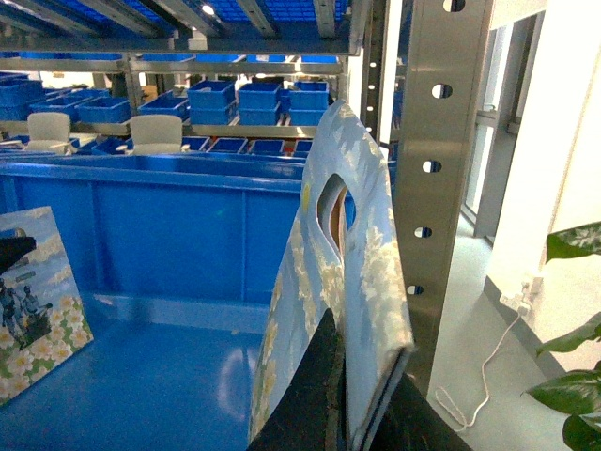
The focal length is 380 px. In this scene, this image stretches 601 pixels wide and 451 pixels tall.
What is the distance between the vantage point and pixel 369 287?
7.2 cm

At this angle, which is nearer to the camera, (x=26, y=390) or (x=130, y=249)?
(x=26, y=390)

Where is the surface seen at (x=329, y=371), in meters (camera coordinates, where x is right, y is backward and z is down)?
(0.004, -0.074, 0.027)

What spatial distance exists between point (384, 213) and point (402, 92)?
20.5 centimetres

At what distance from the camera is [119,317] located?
0.475 metres

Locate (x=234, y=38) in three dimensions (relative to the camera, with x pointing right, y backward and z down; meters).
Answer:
(-0.189, -0.947, -0.494)

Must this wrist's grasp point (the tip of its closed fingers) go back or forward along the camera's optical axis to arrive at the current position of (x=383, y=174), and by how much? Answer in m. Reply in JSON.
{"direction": "back", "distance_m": 0.021}

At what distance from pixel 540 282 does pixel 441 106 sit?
166.4 centimetres

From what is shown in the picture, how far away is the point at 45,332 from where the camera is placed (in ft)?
1.192

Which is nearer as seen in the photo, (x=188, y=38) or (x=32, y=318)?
(x=32, y=318)

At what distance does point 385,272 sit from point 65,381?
39.5 cm

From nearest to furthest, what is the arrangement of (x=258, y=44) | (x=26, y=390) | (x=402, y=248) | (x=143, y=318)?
(x=402, y=248), (x=26, y=390), (x=143, y=318), (x=258, y=44)

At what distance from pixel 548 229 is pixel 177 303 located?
1.597 m

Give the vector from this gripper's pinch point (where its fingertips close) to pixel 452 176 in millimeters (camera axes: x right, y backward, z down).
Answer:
(91, -162, -64)

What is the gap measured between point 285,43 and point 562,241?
0.812 m

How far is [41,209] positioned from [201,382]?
0.779 ft

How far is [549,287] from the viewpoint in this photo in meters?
1.558

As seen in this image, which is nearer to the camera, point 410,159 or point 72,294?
point 410,159

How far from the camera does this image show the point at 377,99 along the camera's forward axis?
0.865 m

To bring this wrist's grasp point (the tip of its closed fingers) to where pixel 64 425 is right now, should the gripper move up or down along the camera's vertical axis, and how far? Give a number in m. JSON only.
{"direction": "down", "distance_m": 0.133}

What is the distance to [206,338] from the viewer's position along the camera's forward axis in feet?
1.442

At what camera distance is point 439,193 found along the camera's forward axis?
26.9cm

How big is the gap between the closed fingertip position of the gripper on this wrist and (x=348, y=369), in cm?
2.5

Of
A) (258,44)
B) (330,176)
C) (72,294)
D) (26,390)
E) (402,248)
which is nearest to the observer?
(330,176)

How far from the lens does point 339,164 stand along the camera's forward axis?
0.117 metres

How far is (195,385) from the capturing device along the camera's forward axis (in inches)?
14.29

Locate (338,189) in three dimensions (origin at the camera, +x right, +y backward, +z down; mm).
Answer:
(10, -125, -15)
